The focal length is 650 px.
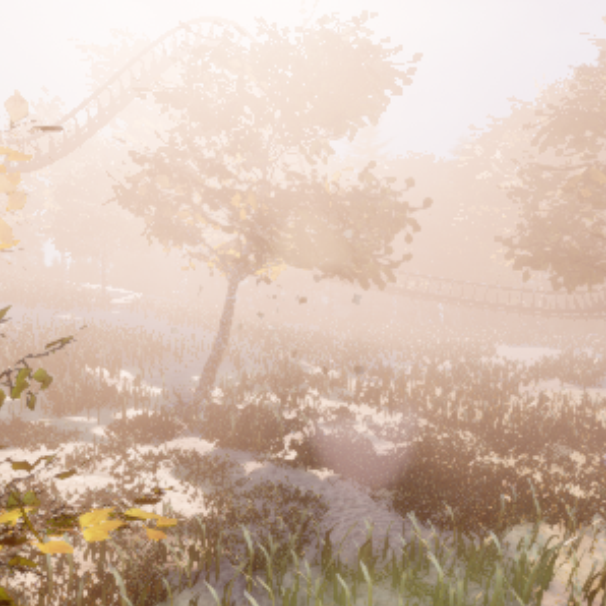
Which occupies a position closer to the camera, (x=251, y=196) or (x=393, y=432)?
(x=251, y=196)

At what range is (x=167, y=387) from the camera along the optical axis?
29.0 metres

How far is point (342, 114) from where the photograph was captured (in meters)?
24.8

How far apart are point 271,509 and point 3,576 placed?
243 inches

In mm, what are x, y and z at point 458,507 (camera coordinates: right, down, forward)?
(4059, 5333, 16503)

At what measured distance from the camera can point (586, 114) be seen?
30.6 meters

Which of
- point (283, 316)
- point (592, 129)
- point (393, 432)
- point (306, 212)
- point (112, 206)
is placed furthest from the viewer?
point (283, 316)

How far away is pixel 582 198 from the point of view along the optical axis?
98.4 ft

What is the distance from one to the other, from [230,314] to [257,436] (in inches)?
240

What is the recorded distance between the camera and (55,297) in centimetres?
4980

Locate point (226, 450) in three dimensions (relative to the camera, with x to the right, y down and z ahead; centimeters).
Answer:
(-242, 478, 2085)

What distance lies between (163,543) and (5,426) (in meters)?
10.6

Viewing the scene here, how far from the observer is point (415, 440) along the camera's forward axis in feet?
79.7

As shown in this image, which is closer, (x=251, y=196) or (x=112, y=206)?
(x=251, y=196)

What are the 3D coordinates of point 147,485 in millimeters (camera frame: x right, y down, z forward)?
(-4044, 4797, 17046)

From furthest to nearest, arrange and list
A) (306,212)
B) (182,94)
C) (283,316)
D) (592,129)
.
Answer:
(283,316), (592,129), (182,94), (306,212)

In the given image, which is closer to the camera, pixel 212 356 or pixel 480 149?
pixel 212 356

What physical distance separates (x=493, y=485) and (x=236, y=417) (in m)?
9.99

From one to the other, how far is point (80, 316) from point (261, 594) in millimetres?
37920

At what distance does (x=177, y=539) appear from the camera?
1233cm

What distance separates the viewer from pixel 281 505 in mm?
15545

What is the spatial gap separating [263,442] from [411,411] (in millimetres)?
10001

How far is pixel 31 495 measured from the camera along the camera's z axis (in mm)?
4197
